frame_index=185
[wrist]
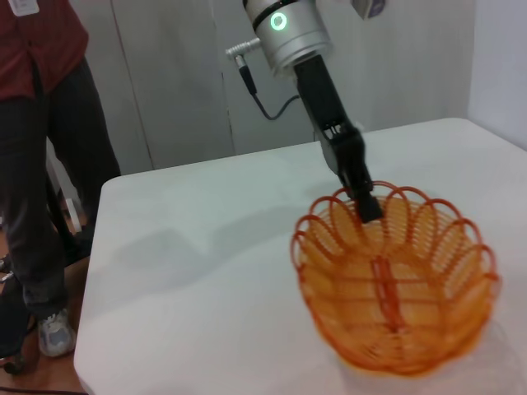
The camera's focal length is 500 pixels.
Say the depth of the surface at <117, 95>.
2.01 meters
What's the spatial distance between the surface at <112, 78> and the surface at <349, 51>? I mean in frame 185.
0.96 meters
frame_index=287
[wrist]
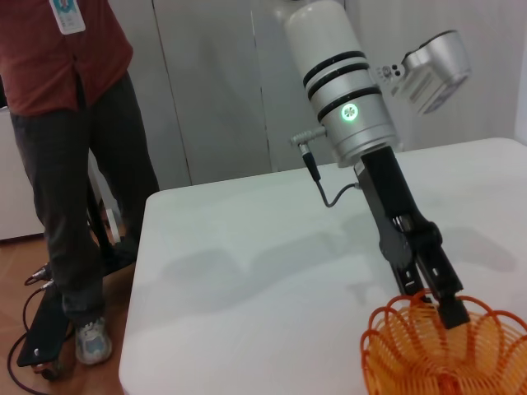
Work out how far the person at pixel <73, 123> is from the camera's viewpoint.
1.26 meters
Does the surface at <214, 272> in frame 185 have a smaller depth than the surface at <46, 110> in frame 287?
Yep
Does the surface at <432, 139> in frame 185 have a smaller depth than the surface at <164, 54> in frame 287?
Yep
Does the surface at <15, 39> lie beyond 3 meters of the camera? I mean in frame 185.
Nope
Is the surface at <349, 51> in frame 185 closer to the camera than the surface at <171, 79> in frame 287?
Yep
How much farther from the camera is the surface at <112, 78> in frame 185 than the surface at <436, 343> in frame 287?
1.57 meters
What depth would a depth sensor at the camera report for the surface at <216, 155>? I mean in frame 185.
2.17 meters
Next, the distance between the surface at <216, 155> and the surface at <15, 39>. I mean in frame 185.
1.09 meters
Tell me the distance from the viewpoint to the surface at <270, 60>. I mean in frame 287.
1.96 meters
